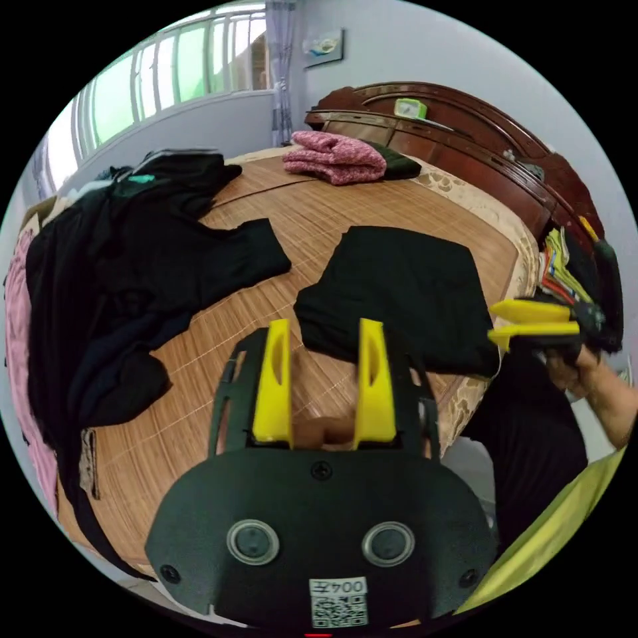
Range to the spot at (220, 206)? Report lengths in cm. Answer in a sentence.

The spot at (220, 206) appears at a camera distance of 52.7 centimetres.

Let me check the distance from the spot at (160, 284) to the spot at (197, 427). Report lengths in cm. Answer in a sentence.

A straight line from the spot at (160, 284) to the spot at (197, 427) would be 25.6 centimetres long.

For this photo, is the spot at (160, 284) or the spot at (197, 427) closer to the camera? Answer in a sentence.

Between the spot at (160, 284) and the spot at (197, 427), the one closer to the camera is the spot at (197, 427).

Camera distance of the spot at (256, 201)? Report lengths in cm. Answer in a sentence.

The spot at (256, 201) appears at a camera distance of 53.1 centimetres.

